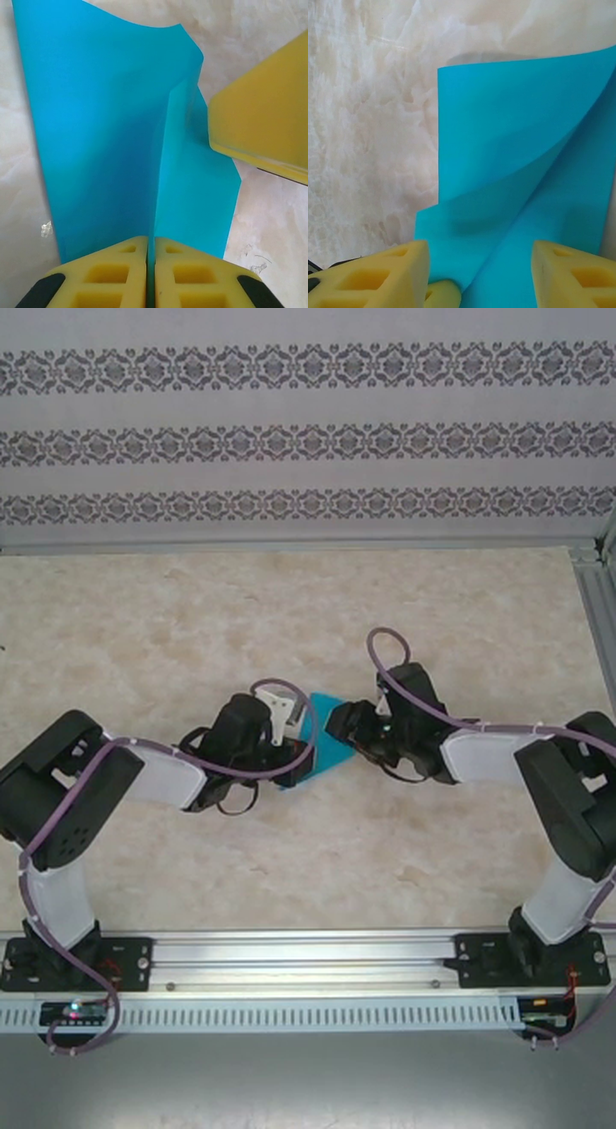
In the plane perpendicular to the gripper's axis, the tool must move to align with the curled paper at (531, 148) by 0.8 inches right and 1.2 inches up.
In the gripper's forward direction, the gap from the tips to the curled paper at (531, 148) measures 1.0 inches.
